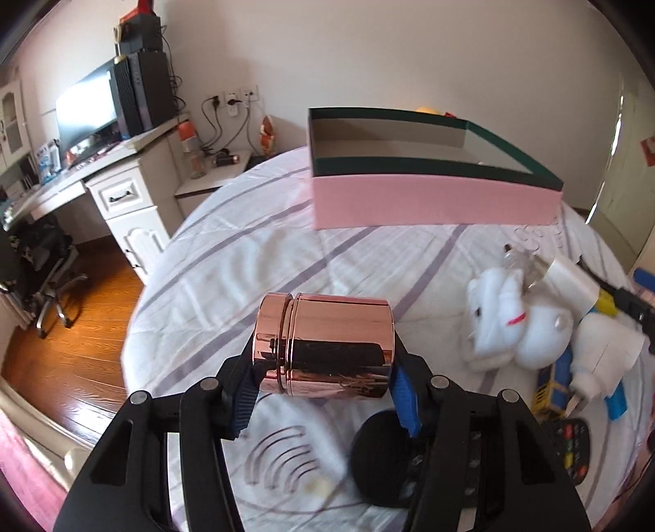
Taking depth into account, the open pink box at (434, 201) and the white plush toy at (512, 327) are 12.9 centimetres apart.
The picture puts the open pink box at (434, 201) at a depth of 18.7 centimetres.
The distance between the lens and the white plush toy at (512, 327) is 8.8 centimetres.
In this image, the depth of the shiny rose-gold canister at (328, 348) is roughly 9.0 centimetres.
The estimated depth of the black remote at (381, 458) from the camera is 7.6 centimetres.
